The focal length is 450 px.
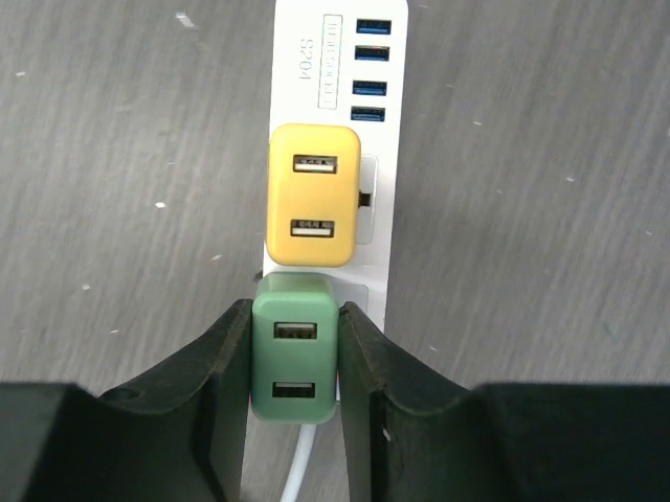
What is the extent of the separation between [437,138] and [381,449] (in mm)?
164

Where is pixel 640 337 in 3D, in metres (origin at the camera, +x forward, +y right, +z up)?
(0.236, 0.152, -0.043)

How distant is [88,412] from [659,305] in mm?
269

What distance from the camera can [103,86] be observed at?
0.184 metres

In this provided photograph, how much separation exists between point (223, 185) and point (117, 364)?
0.310 ft

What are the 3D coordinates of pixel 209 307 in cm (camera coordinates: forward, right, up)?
(20.1, -5.7, -2.6)

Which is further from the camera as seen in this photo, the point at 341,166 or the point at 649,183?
the point at 649,183

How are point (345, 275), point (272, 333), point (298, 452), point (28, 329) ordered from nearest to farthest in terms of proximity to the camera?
point (272, 333) → point (345, 275) → point (28, 329) → point (298, 452)

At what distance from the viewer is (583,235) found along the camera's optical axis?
22.5 centimetres

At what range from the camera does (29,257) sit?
0.612ft

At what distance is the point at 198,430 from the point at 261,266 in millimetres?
128

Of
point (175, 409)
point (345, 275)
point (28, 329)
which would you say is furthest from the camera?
point (28, 329)

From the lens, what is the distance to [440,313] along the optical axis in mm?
218

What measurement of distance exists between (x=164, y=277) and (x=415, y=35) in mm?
154

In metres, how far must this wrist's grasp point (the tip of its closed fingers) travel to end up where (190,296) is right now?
0.072

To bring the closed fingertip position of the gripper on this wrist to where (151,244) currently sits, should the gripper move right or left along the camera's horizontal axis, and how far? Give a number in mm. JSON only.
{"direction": "left", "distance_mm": 67}

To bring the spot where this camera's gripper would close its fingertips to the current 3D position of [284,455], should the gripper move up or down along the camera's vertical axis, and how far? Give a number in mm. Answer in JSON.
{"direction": "down", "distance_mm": 79}

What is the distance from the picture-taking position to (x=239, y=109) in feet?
0.634

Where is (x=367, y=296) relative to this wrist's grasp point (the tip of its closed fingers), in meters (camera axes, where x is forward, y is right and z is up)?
(0.019, 0.026, 0.003)

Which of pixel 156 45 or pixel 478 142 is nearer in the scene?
pixel 156 45

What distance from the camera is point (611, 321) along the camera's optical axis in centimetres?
23.3

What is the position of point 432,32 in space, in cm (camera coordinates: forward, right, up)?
(20.3, 4.3, 9.6)

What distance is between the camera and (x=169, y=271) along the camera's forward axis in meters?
0.197

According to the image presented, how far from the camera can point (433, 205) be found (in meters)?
0.212

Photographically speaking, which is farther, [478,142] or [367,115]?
[478,142]

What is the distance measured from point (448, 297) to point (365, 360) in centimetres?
13.3

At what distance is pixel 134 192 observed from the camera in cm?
19.0
